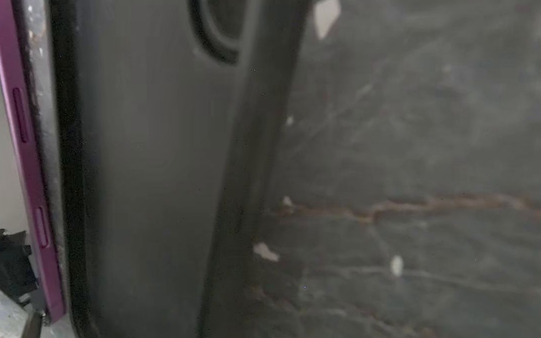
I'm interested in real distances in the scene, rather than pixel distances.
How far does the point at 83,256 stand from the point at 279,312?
8.1 cm

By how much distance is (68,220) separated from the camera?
0.11m

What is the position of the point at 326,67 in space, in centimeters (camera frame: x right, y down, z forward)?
(0.9, -1.7, 6.5)

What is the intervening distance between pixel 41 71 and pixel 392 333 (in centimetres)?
11.7

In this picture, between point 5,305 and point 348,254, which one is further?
point 5,305

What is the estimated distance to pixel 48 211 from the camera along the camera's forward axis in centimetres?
11.7

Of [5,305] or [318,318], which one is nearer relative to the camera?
[318,318]

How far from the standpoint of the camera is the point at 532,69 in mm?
56

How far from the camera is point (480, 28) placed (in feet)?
0.19

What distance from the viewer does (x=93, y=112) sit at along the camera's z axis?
0.296 feet

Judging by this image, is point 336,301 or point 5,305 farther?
point 5,305

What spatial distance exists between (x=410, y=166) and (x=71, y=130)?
0.309ft

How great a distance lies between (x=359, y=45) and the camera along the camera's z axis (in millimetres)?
62

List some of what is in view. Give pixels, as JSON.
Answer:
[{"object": "matte black phone case", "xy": [145, 141]}]

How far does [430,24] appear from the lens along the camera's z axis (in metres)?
0.06

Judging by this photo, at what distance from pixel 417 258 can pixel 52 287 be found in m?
0.13

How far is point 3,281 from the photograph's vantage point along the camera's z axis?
135 millimetres

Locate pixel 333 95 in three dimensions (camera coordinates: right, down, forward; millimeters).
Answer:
(10, -12, 66)
